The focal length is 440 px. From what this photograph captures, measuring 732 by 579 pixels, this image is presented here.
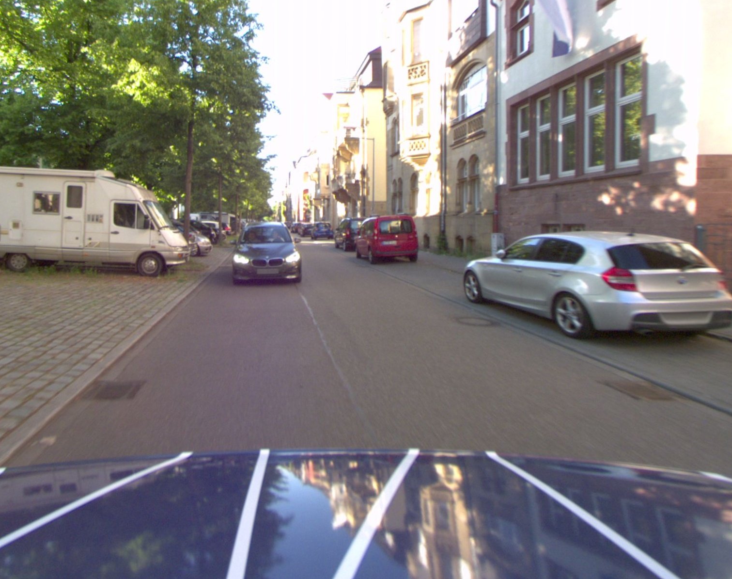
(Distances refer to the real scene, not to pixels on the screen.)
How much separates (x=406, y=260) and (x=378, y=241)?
252 centimetres

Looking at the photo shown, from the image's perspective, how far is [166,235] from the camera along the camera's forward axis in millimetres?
11198

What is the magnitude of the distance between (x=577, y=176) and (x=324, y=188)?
39566 mm

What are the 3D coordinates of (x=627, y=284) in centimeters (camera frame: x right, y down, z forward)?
(301, -11, 622)

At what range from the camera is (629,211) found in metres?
10.7

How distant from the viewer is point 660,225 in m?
10.1

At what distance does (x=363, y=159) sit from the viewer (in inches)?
1338

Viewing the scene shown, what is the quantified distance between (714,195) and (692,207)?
1.29ft

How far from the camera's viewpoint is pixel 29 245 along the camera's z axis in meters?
10.1

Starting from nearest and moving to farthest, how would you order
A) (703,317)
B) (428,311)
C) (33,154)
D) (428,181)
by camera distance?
1. (703,317)
2. (428,311)
3. (33,154)
4. (428,181)

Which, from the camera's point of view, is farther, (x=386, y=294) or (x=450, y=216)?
(x=450, y=216)

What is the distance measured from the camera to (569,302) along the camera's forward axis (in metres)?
6.71

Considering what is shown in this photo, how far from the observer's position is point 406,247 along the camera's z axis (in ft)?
55.3

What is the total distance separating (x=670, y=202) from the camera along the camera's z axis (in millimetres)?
9804

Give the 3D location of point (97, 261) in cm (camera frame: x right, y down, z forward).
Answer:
(-723, -66, 1062)

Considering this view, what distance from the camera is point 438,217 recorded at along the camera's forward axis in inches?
788

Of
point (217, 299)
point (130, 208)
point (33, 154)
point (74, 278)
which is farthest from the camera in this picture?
point (33, 154)

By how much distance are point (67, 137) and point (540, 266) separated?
1723 cm

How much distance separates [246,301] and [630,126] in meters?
9.58

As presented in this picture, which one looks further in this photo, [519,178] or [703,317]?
[519,178]

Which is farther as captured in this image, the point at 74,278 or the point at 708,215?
the point at 74,278

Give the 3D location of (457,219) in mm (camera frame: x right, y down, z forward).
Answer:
(3397, -2832, 18630)

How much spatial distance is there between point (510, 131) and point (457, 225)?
470 cm
